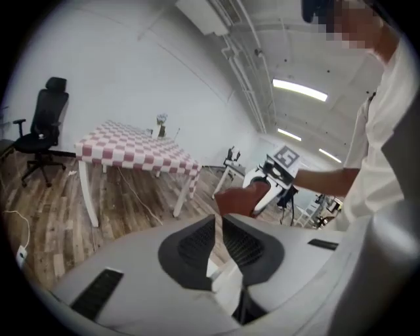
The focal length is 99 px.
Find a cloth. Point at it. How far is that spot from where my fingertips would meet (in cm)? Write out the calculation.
Where the fingertips would meet: at (221, 211), depth ≈ 11.0 cm
Cloth: at (239, 200), depth ≈ 19.8 cm
Ahead = object depth - fingertip depth = 19.8 - 11.0 = 8.8 cm
Right of the fingertips ≈ 4.4 cm
Down from the fingertips ≈ 2.0 cm
Total distance = √(ahead² + right² + down²) = √(8.8² + 4.4² + 2.0²) = 10.0 cm
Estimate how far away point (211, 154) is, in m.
2.898
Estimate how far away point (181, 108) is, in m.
1.640
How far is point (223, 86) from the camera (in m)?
1.999
